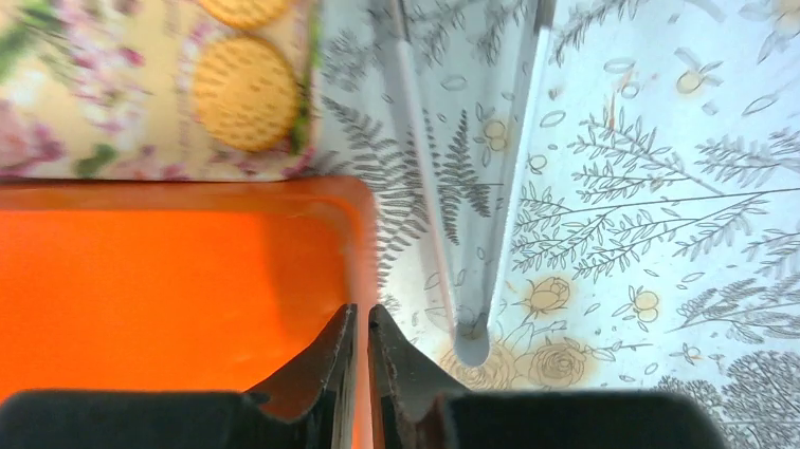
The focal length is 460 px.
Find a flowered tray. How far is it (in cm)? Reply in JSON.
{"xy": [52, 90], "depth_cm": 22.3}
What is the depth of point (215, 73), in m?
0.198
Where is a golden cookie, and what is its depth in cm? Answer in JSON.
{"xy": [246, 85], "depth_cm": 19.8}
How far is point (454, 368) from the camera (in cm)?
24.2
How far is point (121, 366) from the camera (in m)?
0.186
